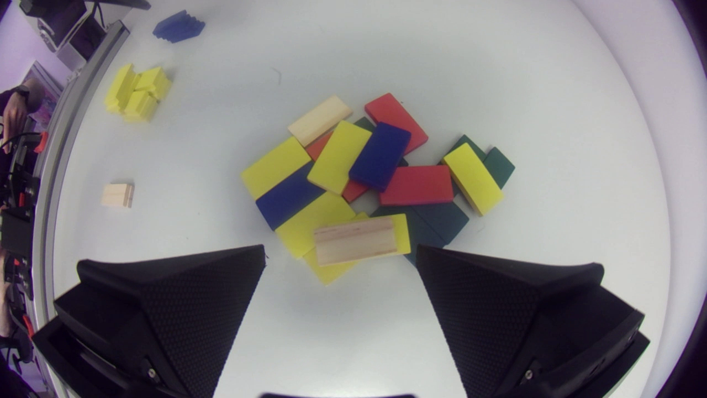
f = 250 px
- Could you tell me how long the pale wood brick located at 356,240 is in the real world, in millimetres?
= 40
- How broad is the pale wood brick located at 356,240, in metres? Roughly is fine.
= 0.02
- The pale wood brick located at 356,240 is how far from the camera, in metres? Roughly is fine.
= 0.12
